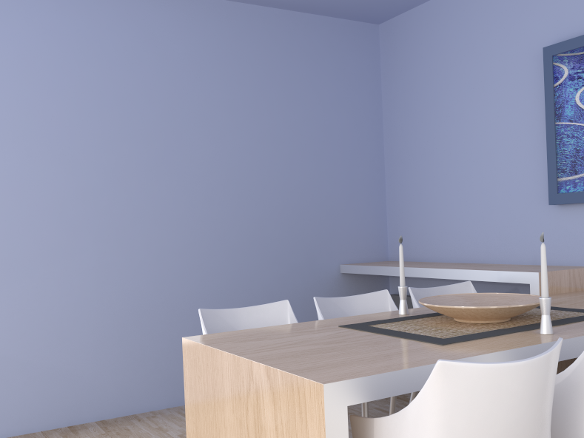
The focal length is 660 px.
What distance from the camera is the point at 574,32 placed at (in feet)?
12.0

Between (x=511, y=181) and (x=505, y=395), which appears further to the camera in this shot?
(x=511, y=181)

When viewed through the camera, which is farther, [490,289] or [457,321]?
[490,289]

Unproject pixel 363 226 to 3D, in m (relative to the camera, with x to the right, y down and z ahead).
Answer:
(0.55, 0.06, 5.03)

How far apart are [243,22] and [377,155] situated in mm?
1426

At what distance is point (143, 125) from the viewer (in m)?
4.21

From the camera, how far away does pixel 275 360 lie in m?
1.96

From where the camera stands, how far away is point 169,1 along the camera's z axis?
170 inches

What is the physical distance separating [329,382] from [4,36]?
3149 mm

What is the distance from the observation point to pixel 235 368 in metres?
2.08

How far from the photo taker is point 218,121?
4.47 meters

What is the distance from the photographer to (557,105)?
367cm

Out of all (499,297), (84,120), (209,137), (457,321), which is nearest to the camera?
(457,321)

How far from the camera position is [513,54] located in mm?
4025

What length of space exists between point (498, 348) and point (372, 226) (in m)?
3.11

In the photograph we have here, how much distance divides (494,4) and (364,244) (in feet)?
6.31

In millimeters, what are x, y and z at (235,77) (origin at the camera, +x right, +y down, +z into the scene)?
(-390, -970, 4541)

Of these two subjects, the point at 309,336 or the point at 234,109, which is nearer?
the point at 309,336

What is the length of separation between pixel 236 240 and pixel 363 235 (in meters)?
1.07

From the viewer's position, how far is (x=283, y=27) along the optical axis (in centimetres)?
475

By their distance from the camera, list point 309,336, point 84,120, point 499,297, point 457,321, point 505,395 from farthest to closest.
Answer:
point 84,120 → point 499,297 → point 457,321 → point 309,336 → point 505,395

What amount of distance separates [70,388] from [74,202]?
1109 millimetres

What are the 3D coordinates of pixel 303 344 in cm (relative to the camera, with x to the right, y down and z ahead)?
(4, 43, 222)
